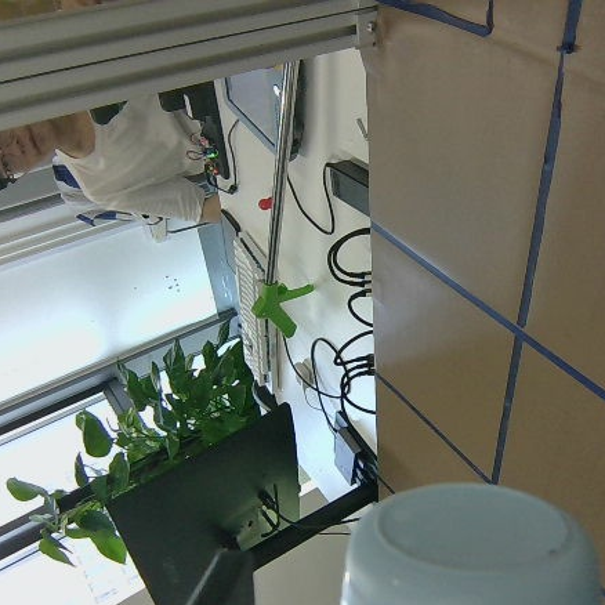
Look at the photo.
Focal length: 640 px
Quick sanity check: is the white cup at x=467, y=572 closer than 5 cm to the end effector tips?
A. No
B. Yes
B
